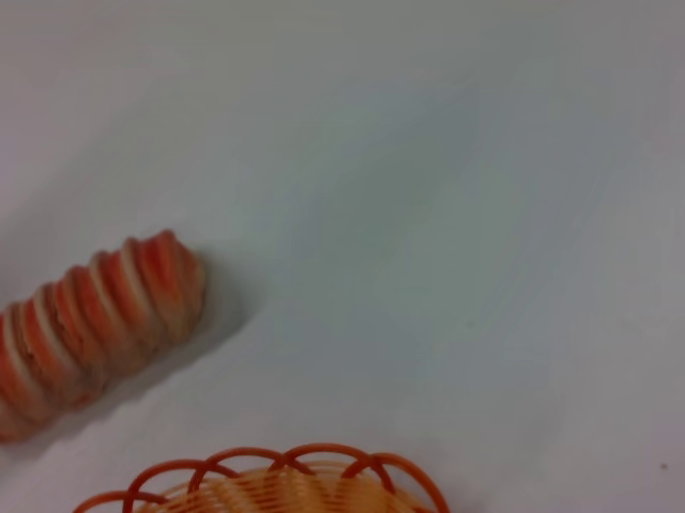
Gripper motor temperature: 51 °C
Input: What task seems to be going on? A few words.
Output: Possibly putting bread in a basket
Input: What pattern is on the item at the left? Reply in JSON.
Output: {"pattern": "pale ridged bands alternating with reddish-orange"}
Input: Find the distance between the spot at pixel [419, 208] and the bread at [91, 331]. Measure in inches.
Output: about 6.7 inches
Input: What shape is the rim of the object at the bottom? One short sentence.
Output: It is a curved rim made of overlapping loops.
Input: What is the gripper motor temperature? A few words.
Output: 51 °C
